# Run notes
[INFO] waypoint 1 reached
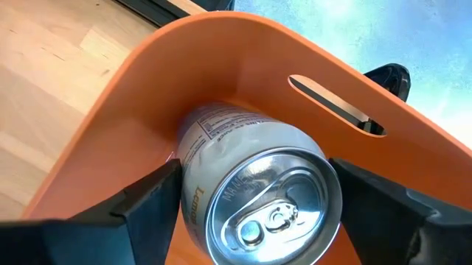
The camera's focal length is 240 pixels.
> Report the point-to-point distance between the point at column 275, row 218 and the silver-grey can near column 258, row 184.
1.6 centimetres
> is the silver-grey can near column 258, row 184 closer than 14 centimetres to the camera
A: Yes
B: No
A
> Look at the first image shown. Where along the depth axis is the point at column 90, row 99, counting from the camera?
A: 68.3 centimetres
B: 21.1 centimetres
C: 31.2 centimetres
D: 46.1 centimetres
B
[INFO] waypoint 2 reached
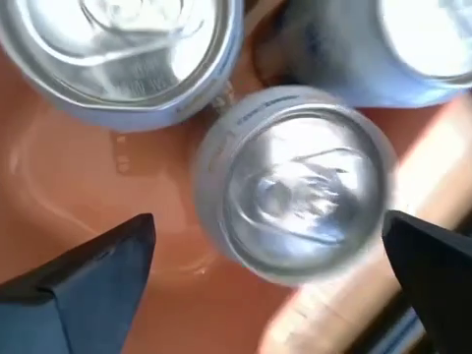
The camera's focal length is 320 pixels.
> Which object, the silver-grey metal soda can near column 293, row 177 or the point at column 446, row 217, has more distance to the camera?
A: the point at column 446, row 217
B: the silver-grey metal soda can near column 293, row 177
A
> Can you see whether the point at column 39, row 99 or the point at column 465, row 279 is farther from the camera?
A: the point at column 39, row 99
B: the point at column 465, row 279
A
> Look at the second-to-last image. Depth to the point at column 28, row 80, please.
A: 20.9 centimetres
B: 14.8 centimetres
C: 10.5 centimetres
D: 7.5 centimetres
A
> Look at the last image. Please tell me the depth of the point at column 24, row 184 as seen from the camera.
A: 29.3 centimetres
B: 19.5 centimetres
B
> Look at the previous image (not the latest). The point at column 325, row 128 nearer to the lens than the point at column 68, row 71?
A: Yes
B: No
A
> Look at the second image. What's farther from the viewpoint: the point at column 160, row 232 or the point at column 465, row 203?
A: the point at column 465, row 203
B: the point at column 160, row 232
A
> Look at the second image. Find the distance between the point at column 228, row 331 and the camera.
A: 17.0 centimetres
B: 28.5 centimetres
A
